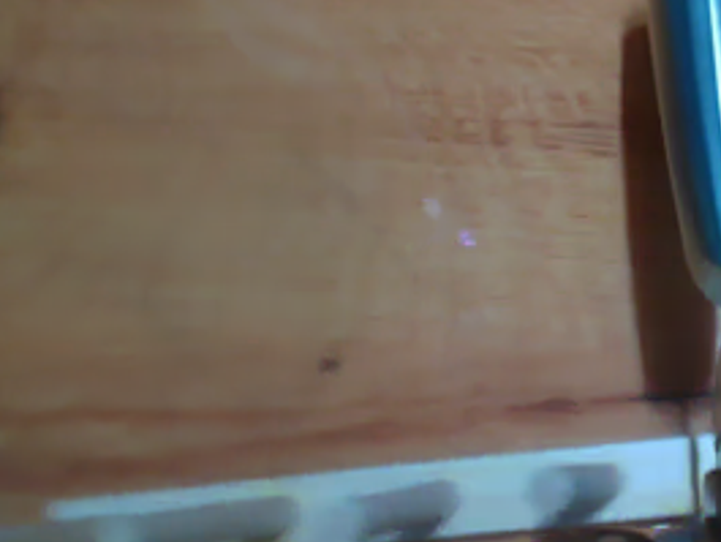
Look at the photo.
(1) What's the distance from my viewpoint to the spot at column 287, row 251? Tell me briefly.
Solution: The distance from the camera to the spot at column 287, row 251 is 36.5 centimetres.
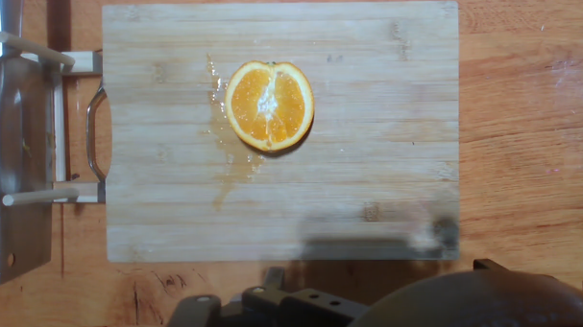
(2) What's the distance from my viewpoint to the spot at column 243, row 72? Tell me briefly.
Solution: The distance from the camera to the spot at column 243, row 72 is 36.7 centimetres.
